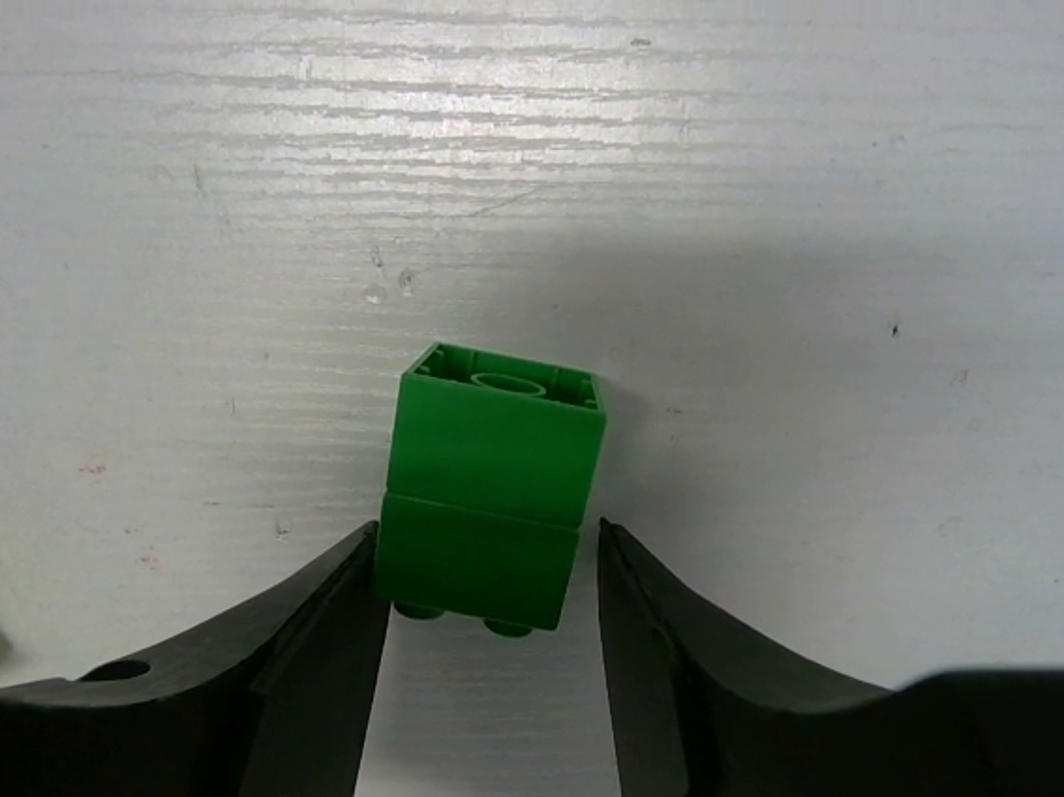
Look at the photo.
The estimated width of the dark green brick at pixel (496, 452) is 3.1 centimeters.
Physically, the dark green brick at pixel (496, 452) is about 4.9 centimeters in length.
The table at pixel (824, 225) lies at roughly 13.1 centimeters from the camera.
